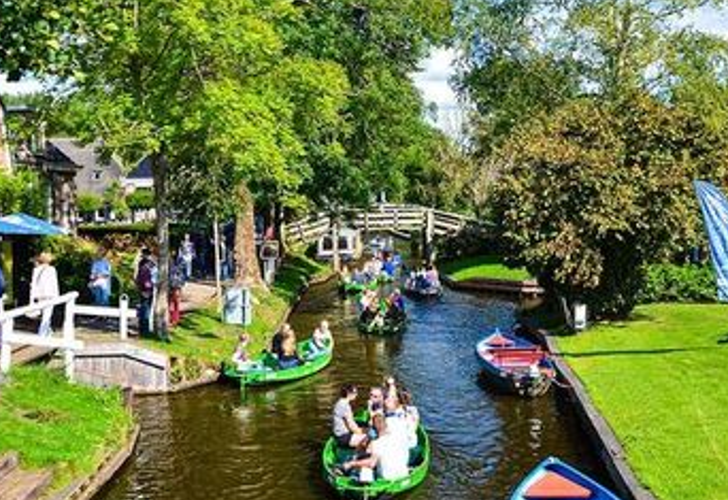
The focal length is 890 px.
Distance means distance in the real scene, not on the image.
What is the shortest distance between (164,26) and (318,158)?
1734cm

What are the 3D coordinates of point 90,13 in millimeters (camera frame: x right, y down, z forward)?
(-2842, -2453, 9149)

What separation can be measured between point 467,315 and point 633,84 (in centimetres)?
1249

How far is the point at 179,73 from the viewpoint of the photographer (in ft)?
74.8

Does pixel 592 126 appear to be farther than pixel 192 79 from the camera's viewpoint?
Yes

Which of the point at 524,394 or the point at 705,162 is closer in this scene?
the point at 524,394

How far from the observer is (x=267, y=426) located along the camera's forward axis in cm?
2008

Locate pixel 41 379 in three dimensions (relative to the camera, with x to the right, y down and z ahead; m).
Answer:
(-6.74, 2.71, 18.30)

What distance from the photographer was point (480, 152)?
6598 centimetres

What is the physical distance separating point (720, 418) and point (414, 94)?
91.5 feet

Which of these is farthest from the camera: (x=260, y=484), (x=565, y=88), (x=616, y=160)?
(x=565, y=88)

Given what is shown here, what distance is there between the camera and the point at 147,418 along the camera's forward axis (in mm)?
20488

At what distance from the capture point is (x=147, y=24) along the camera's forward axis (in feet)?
71.1

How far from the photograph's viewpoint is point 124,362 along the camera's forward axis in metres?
22.1

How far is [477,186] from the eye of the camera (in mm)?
71116

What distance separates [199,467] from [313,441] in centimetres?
280

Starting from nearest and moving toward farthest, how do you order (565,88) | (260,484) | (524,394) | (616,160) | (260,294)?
(260,484) → (524,394) → (616,160) → (260,294) → (565,88)

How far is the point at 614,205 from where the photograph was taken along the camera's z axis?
26265mm

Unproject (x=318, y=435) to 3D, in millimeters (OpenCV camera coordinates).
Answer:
(-1013, 4063, 19508)

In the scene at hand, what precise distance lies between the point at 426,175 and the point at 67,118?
5461 centimetres

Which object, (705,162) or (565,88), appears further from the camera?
(565,88)

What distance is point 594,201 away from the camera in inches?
1042

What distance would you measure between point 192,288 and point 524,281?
16913mm
